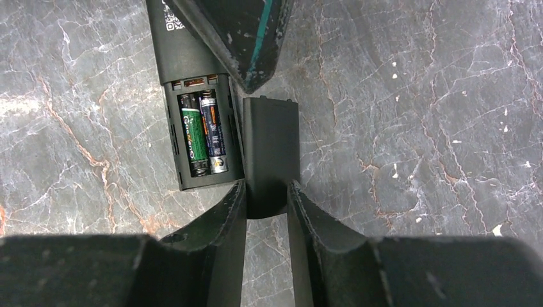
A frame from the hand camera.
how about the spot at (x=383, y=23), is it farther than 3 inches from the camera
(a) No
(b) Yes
b
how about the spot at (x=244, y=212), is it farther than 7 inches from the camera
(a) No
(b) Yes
a
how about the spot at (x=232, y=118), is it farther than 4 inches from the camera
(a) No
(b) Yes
b
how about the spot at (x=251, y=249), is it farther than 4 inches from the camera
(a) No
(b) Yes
b
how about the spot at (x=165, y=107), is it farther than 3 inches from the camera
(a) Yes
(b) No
a
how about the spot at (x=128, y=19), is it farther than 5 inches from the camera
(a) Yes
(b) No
a
